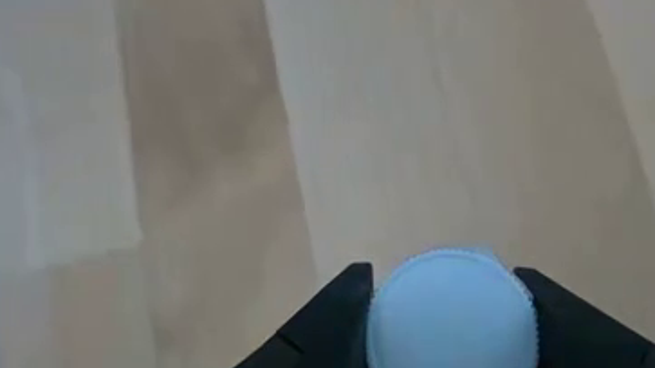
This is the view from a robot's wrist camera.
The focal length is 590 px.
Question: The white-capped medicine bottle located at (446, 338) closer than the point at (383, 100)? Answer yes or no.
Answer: yes

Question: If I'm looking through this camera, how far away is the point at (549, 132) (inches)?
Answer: Maybe 6.1 in.

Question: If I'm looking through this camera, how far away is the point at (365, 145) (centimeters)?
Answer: Approximately 16.5 cm.

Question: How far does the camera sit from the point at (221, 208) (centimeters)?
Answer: About 17.0 cm from the camera.

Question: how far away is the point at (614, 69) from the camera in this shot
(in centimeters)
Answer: The point at (614, 69) sits about 15.5 cm away.

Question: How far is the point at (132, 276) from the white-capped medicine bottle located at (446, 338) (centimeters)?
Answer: Approximately 11.4 cm.

